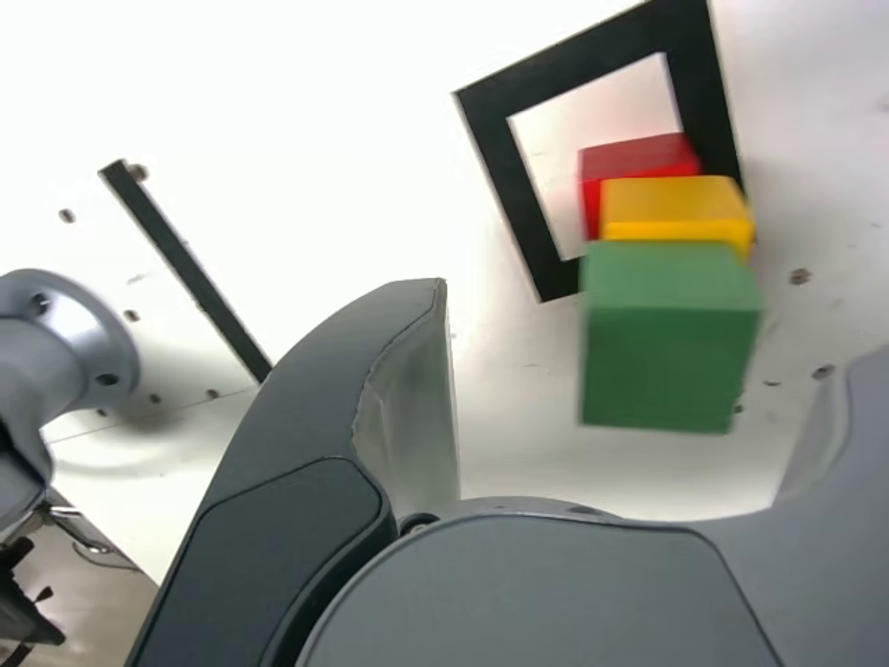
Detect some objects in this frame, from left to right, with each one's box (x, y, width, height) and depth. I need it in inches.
red block: [579, 133, 121, 107]; 7.7 in
yellow block: [600, 176, 154, 84]; 6.2 in

